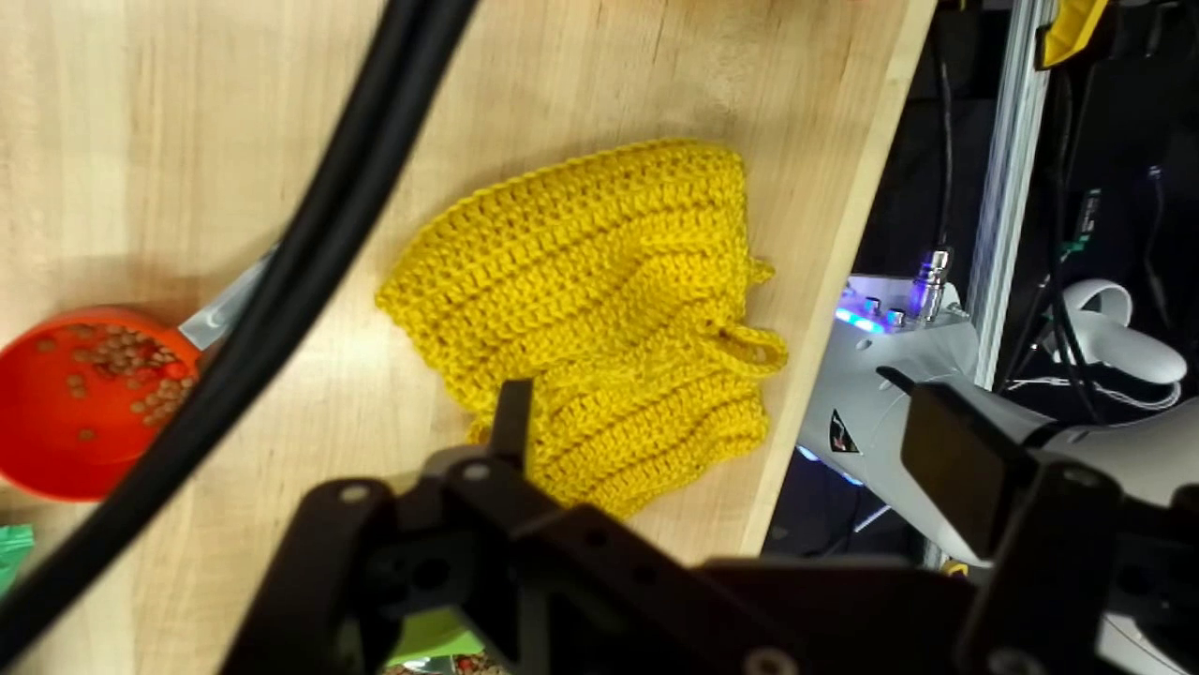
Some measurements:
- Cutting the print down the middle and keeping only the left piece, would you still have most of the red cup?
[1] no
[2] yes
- [2]
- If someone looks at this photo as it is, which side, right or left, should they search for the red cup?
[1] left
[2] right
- [1]
